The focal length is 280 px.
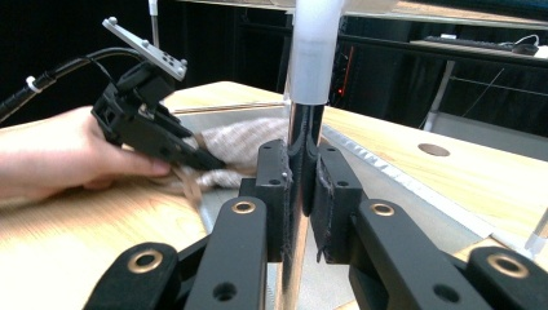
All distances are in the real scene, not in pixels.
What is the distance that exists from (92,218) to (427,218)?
342mm

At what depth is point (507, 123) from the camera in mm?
1536

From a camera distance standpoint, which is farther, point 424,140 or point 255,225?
point 424,140

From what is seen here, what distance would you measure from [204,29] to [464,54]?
1184 millimetres

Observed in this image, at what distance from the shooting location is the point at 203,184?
0.308m

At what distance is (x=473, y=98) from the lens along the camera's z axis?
1572 millimetres

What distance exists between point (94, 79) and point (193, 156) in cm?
102.8

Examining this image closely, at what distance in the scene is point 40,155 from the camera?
0.793 feet

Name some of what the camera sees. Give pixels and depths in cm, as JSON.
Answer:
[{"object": "white plastic connector", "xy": [313, 52], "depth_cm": 7.9}]

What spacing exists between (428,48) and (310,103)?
1.296 metres

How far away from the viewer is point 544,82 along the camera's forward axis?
1414 millimetres

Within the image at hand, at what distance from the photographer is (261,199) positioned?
79 millimetres

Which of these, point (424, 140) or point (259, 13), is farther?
point (259, 13)

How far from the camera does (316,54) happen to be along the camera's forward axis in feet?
0.260

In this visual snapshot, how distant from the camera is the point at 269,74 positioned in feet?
5.242

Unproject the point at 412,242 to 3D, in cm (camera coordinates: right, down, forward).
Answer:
(3.0, 1.9, 6.0)

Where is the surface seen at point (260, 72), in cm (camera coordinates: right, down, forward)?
(-7.3, -47.4, 162.7)

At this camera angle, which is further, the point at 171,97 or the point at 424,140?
the point at 171,97
